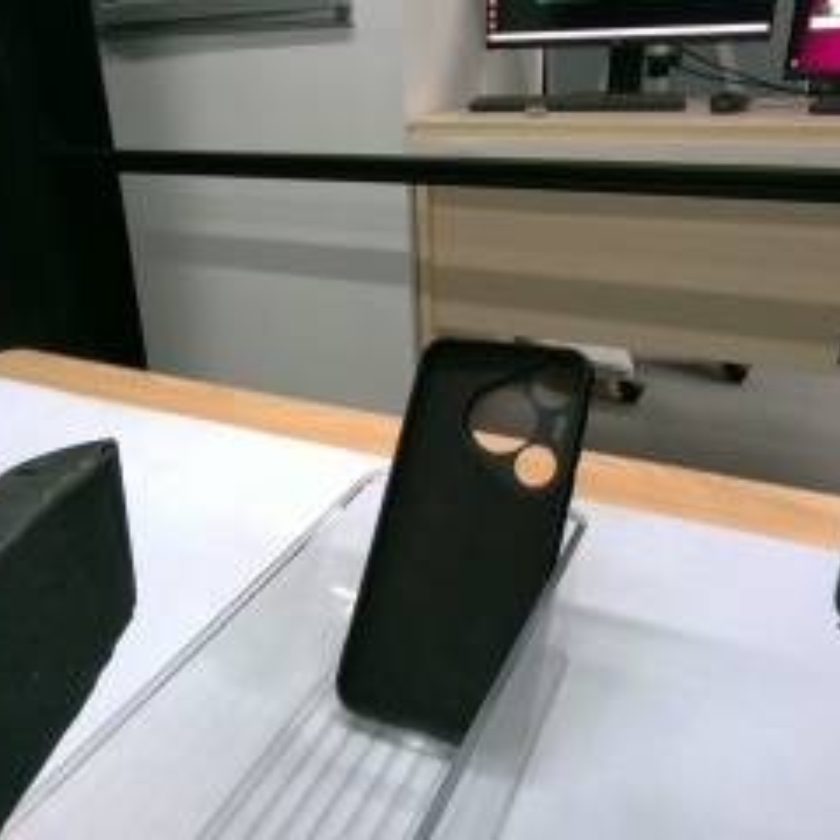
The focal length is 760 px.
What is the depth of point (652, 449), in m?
1.786
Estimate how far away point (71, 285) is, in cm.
162.5
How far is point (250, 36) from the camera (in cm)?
149.6
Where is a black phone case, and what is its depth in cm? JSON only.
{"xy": [474, 502], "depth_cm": 31.8}
